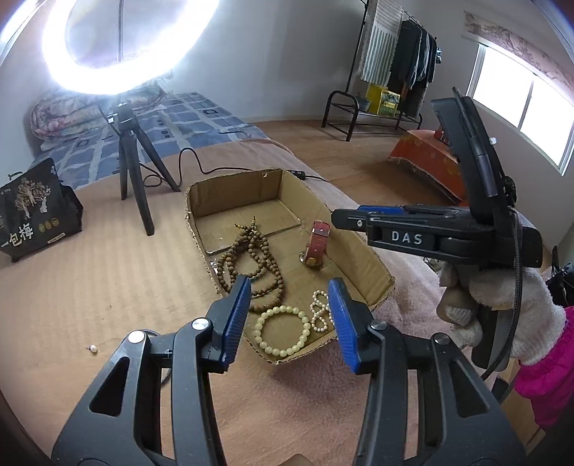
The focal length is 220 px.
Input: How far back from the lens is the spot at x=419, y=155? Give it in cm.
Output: About 129.8 cm
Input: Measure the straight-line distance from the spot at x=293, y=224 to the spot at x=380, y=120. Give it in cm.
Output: About 265.3 cm
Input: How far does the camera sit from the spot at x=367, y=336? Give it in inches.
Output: About 2.9 in
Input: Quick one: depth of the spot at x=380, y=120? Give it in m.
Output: About 2.351 m
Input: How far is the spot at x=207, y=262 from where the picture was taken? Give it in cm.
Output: About 20.7 cm
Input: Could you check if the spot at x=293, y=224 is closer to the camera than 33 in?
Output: Yes
